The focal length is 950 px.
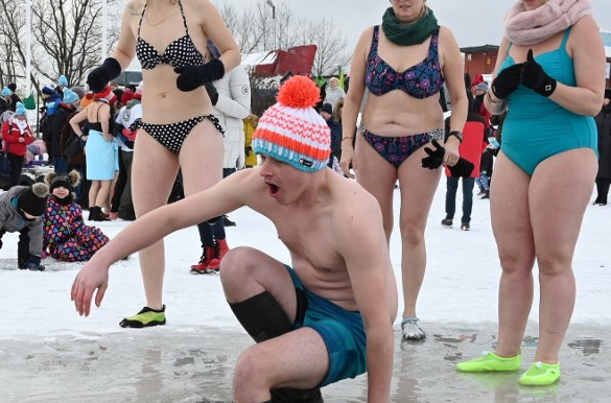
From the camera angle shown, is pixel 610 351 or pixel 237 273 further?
pixel 610 351

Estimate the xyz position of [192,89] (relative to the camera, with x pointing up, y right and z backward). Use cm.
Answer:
(59, -60, -509)

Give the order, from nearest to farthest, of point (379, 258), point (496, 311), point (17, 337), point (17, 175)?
point (379, 258) → point (17, 337) → point (496, 311) → point (17, 175)

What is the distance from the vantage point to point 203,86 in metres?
5.27

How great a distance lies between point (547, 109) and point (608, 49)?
35.7 meters

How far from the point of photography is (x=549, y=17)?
402cm

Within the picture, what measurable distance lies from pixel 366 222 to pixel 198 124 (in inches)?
91.0

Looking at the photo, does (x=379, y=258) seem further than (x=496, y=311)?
No

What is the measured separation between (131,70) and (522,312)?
29326mm

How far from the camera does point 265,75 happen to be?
1217 inches

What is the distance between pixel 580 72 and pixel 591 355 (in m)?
1.49

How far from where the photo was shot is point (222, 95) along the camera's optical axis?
9.08 m

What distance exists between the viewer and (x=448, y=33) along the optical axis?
16.9ft

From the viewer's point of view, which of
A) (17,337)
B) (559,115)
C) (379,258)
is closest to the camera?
(379,258)

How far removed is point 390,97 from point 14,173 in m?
11.4

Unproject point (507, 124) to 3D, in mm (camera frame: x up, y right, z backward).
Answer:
(349, 917, -4319)

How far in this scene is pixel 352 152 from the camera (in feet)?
17.6

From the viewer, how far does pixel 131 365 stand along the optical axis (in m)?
4.30

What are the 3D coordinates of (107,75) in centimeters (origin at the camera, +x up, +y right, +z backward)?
(70, -110, -535)

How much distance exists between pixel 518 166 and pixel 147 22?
2298 millimetres

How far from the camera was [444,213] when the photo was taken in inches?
582

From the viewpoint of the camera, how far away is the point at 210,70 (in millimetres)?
5093

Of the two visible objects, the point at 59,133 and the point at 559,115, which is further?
the point at 59,133
